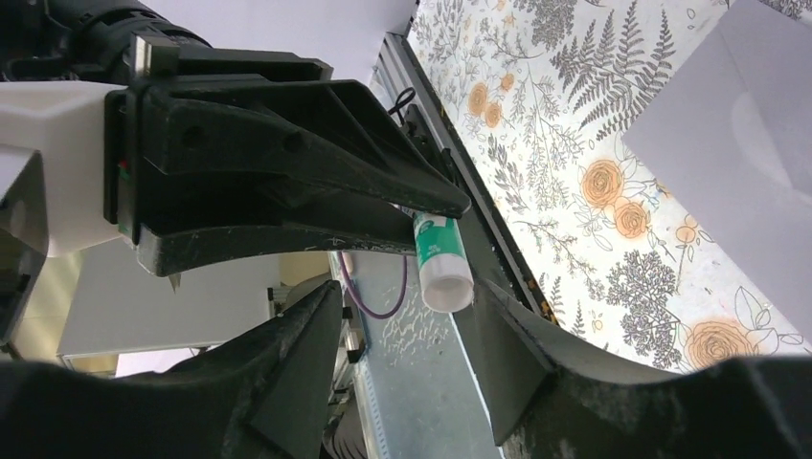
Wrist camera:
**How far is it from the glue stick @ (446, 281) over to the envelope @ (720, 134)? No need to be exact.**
9 inches.

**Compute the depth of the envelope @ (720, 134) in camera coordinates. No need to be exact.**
10 inches.

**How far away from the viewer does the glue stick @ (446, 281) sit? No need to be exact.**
6 inches.

